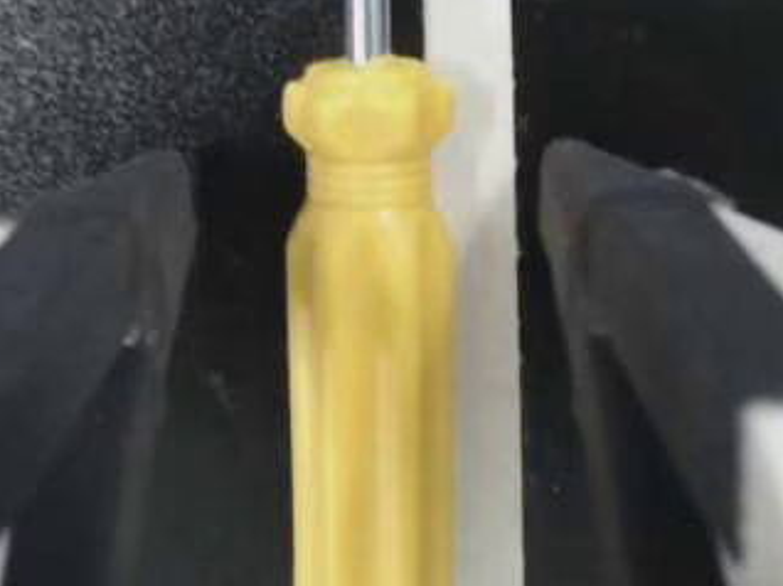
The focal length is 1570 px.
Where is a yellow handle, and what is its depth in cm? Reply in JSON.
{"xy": [370, 259], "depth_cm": 15.1}
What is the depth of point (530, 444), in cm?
17.3
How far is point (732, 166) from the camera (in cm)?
16.6
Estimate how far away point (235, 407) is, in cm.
17.7
